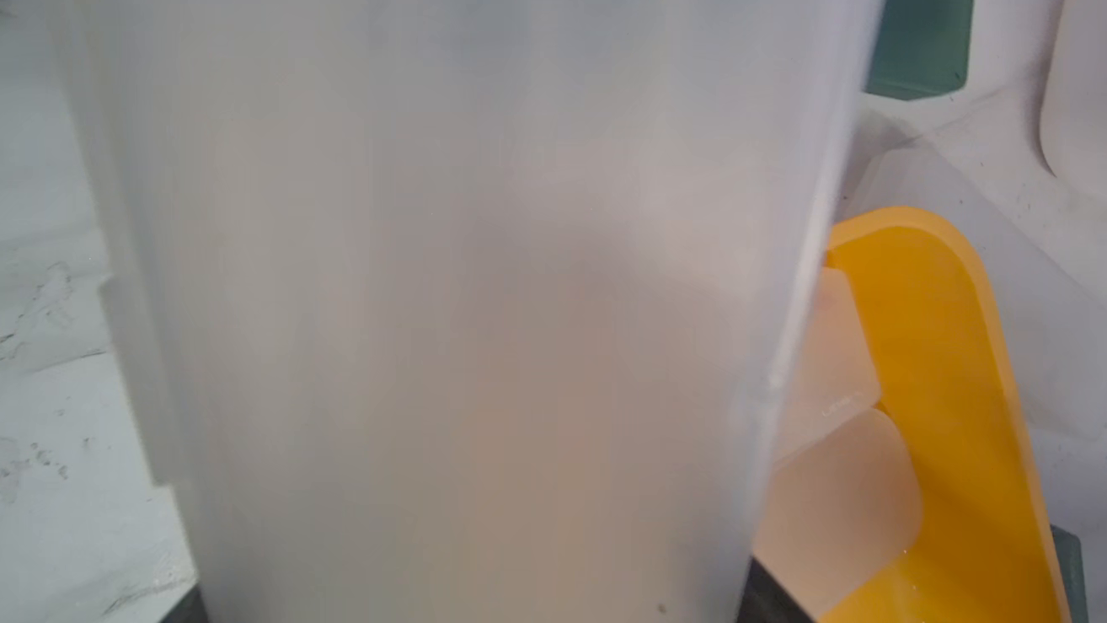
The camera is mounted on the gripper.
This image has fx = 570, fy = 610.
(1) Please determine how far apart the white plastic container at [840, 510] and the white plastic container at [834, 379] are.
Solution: 6.2 cm
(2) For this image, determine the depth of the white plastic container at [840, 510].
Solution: 28.1 cm
